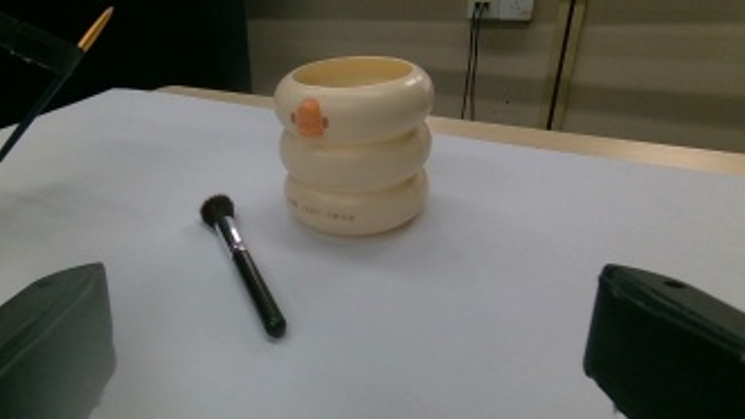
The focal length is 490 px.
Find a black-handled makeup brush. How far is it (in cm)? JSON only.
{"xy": [241, 260], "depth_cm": 30.1}
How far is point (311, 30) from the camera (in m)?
1.686
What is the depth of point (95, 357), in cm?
8.1
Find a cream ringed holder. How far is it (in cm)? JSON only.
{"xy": [352, 152], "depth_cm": 29.4}
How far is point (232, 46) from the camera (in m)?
1.447
